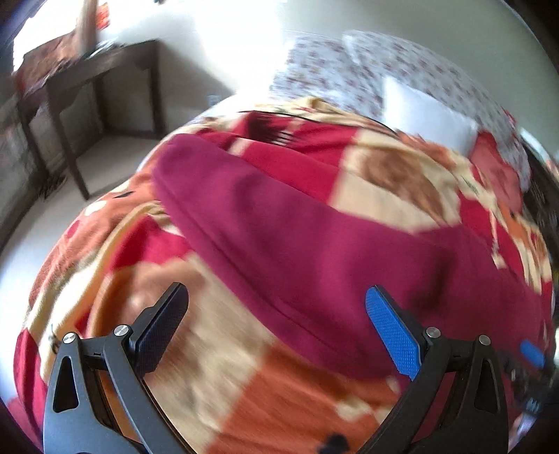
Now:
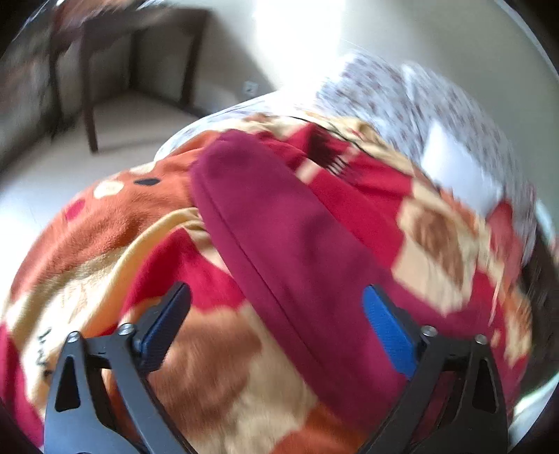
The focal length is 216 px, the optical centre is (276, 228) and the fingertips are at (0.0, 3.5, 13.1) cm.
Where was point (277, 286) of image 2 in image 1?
[215, 234]
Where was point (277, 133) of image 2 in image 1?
[221, 128]
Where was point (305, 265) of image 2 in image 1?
[241, 215]
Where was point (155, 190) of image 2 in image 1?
[129, 197]
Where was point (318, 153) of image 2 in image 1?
[261, 133]
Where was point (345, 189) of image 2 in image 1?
[276, 151]
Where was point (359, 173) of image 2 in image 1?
[303, 139]
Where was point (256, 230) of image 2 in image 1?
[200, 200]
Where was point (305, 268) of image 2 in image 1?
[241, 217]
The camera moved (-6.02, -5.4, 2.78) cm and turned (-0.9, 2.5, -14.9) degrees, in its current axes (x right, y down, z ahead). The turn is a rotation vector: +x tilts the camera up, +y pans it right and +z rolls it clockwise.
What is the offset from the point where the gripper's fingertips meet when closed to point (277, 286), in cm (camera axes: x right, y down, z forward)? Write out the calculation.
Same point in image 1: (215, 234)
Lens distortion: small
Without the rotation = (215, 234) rotated by (0.9, -2.5, 14.9) degrees = (206, 213)
Disparity in y = 213 - 286 = -73 px
Pixels from centre = 213 - 228 = -15 px
Depth = (focal length × move down - pixels from centre × move ahead) / disparity = (216 × (-5.4) - (-15) × 2.78) / (-73) = (-1166.4 - (-41.7)) / (-73) = -1124.7 / (-73) = 15.4 cm
Right of the camera = (x - centre x) × depth / focal length = (277 - 276) × 15.4 / 216 = 0.1 cm
Down from the camera = (y - centre y) × depth / focal length = (286 - 228) × 15.4 / 216 = 4.1 cm
From the fingertips = (right, down, depth) - fingertips = (0.1, 4.1, 15.4) - (0.0, 3.5, 13.1) = (0.1, 0.6, 2.3) cm
Between the fingers? no
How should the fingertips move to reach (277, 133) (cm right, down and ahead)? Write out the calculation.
Same point in image 1: (221, 128)
Lens distortion: too large to triangulate
Depth by eye ≈ 29.8 cm
Right of the camera ≈ 0.2 cm
Down from the camera ≈ -14.1 cm
From the fingertips = (right, down, depth) - fingertips = (0.2, -14.1, 29.8) - (0.0, 3.5, 13.1) = (0.2, -17.6, 16.7) cm
Between the fingers? no
